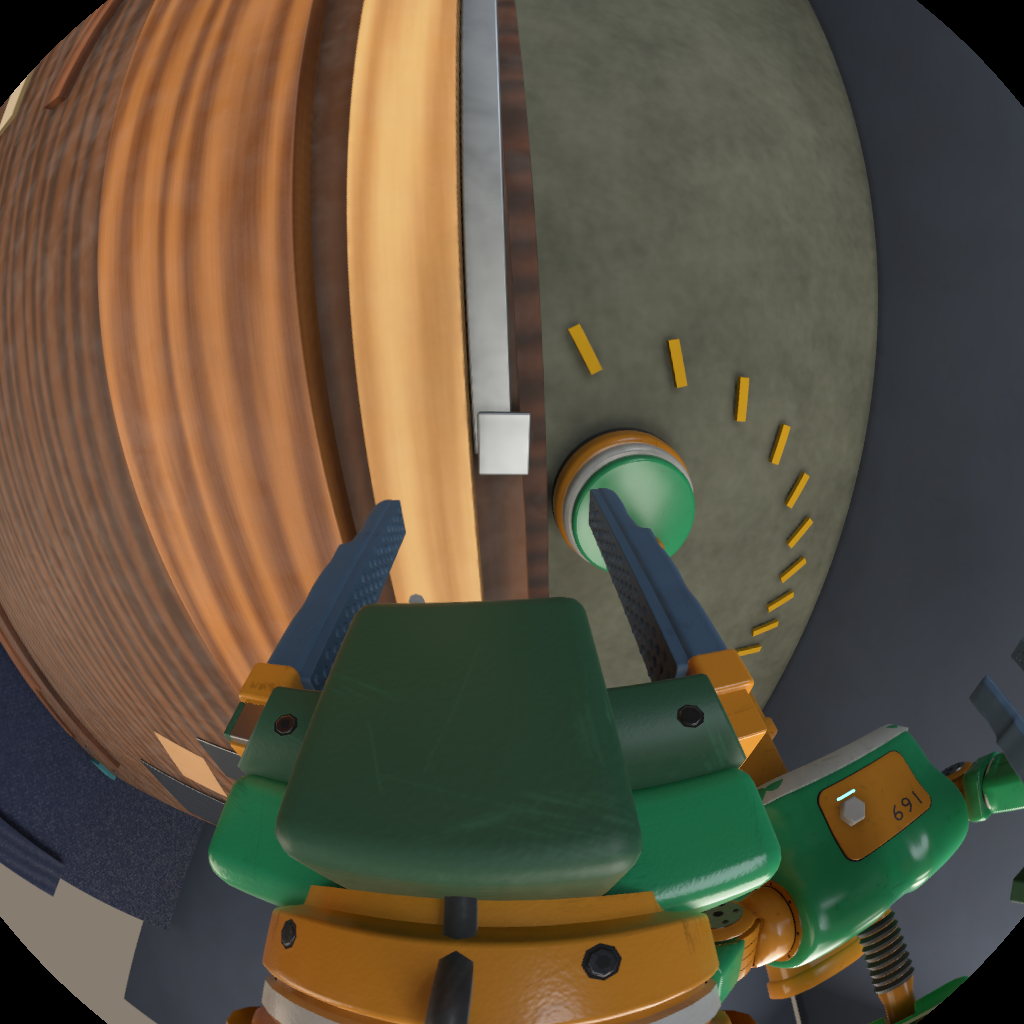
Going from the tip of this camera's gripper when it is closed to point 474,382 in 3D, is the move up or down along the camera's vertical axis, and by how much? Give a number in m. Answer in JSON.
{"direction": "up", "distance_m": 0.095}

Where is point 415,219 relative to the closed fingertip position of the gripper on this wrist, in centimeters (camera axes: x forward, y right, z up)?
(4.2, -5.8, 19.9)

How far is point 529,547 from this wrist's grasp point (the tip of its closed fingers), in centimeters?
30.7

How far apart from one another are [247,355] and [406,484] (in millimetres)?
166

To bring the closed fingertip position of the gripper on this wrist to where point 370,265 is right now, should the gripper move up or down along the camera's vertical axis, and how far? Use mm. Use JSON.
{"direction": "up", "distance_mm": 170}

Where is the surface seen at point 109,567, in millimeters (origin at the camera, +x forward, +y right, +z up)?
(360, -597, -82)

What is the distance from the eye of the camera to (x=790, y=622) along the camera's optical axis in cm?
150.2

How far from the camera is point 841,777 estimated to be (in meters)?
0.223

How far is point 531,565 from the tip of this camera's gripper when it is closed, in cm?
32.3

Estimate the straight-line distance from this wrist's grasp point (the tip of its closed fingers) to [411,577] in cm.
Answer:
19.2

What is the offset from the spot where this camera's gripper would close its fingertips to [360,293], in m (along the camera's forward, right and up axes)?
(0.063, -0.099, 0.152)

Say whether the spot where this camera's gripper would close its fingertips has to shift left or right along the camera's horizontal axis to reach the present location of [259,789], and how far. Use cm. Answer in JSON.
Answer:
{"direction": "left", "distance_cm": 3.1}

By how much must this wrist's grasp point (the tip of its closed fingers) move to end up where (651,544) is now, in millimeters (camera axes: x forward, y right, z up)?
(-48, 52, -11)

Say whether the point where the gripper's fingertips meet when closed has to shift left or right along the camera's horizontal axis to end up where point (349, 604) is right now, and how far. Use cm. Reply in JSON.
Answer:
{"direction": "left", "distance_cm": 3.9}

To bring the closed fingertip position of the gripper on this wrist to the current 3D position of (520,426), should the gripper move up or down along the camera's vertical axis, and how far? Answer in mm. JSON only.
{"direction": "up", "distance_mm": 64}

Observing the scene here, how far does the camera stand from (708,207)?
799 mm

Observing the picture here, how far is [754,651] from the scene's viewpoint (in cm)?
152.3

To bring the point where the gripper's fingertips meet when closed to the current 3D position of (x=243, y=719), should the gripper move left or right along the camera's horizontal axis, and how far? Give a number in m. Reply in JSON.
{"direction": "left", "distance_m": 0.048}

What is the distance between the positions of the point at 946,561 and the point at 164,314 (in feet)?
6.044

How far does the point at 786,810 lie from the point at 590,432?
3.328 feet
